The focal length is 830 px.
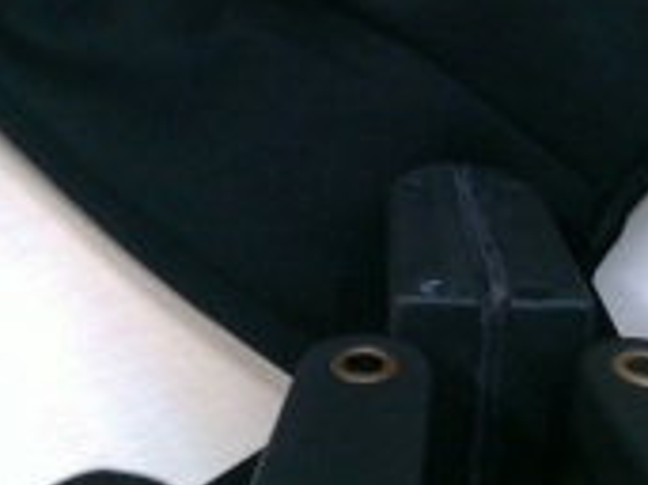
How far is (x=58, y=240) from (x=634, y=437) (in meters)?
0.088

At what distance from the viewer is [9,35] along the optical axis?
4.61 inches

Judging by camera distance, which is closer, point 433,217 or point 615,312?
point 433,217

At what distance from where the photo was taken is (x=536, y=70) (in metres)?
0.110

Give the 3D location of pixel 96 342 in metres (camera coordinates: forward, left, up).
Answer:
(0.118, 0.031, -0.014)

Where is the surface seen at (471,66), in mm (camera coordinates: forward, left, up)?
(113, -21, 25)

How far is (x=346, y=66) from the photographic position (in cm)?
11.5

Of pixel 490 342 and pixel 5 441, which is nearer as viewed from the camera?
pixel 490 342

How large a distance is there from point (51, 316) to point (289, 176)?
4.0 cm

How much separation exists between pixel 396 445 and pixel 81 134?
0.069 meters

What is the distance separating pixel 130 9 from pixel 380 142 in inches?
1.67

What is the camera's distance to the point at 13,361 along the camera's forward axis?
0.386 ft

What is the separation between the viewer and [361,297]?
9.9 cm

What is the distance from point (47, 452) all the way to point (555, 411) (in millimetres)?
71

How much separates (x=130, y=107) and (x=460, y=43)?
0.047m

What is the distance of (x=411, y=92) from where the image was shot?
113 mm

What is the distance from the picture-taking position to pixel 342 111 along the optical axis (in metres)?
0.112

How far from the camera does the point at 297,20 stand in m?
0.119

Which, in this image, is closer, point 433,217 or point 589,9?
point 433,217

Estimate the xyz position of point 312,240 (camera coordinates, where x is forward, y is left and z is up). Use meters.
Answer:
(0.102, 0.001, 0.000)

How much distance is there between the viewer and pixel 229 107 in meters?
0.113
